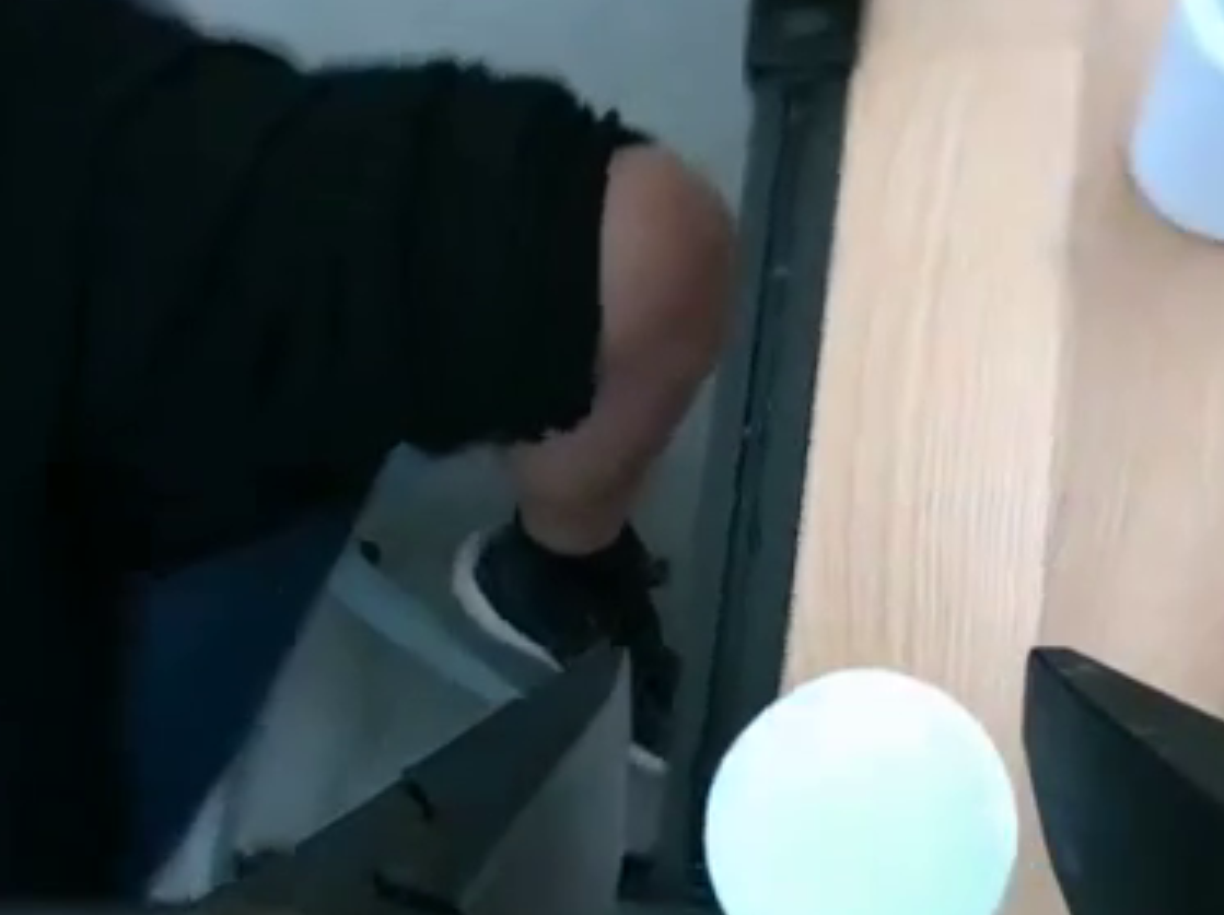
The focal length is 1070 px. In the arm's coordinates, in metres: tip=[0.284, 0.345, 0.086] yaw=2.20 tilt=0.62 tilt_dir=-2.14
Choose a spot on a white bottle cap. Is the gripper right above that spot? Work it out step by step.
White bottle cap: at (861, 831)
Spot straight below the gripper: (835, 691)
Offset right in the image ≈ 0.002 m
Offset up in the image ≈ -0.015 m
Image right, in the arm's axes = (cos(yaw), sin(yaw)) = (cos(2.20), sin(2.20)) = (-0.589, 0.808)
Image up, in the arm's axes = (-sin(yaw), cos(yaw)) = (-0.808, -0.589)
Move = offset right × image right + offset up × image up = 0.002 × (-0.589, 0.808) + (-0.015) × (-0.808, -0.589) = (0.011, 0.010) m
Goal = tip + move = (0.284, 0.345) + (0.011, 0.010) = (0.295, 0.355) m
Length of the move = √(0.011² + 0.010²) = 0.015 m
Lined up (within 0.02 m)? 0.015 < 0.02, so yes
